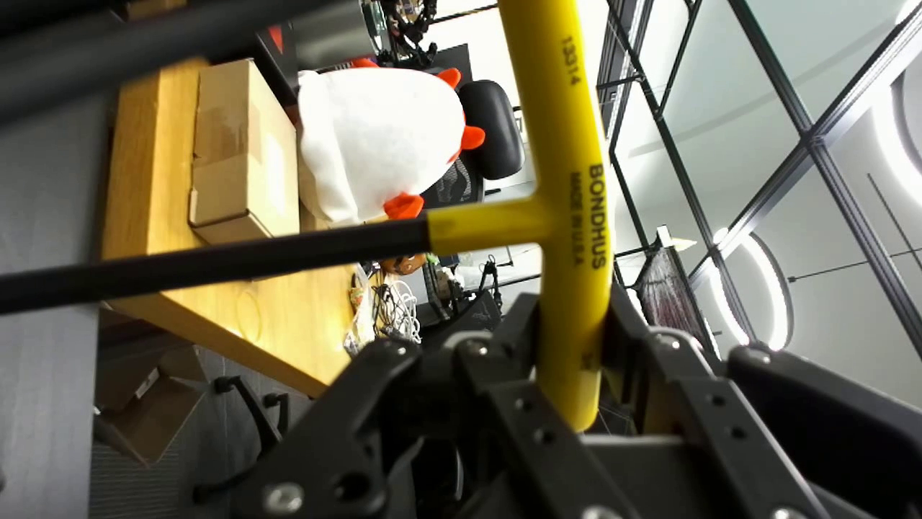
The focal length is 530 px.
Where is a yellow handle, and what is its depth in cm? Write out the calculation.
Position in the image: (558, 218)
Endpoints: (428, 221), (607, 211)
Span in the image = √((607 − 428)² + (221 − 211)²) = 179 px
Physical span ≈ 4.2 cm
Depth = focal length × physical span ÷ span in the image = 530 × 4.2 ÷ 179 = 12.4 cm
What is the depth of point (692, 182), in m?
5.101
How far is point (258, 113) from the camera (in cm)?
42.8
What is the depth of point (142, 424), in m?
1.070
